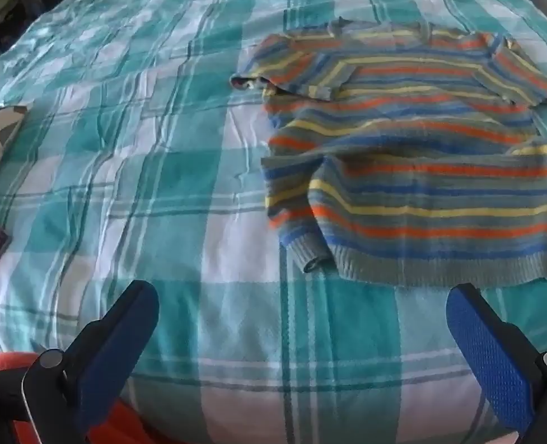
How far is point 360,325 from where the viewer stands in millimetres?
277

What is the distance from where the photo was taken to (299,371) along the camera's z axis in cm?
27.2

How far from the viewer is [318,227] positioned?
1.032 feet

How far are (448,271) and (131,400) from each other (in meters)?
0.321

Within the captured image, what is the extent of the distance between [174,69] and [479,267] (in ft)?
1.720

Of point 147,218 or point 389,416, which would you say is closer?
point 389,416

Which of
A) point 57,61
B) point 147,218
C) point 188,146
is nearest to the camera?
point 147,218

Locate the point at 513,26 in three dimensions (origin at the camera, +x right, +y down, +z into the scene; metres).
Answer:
(0.485, -0.387, 0.490)

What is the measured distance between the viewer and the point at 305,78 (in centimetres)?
45.3

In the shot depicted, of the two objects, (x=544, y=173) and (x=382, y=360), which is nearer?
(x=382, y=360)

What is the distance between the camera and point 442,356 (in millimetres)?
252

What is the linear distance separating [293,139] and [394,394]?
0.921ft

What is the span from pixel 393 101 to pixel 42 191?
19.84 inches

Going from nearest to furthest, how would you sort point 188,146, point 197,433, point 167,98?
point 197,433 < point 188,146 < point 167,98

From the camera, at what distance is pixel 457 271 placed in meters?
0.279

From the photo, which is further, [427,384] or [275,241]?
[275,241]

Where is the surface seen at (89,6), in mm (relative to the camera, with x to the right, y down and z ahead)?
(-676, -737, 924)

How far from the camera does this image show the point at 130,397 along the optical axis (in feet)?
0.936

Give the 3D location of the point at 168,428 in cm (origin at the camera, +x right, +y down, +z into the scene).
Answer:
(-10.7, 20.8, 29.0)

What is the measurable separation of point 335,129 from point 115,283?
0.300 meters

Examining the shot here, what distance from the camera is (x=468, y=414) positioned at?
24.2cm

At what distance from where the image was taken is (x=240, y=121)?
1.419 ft

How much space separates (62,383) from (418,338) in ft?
0.876
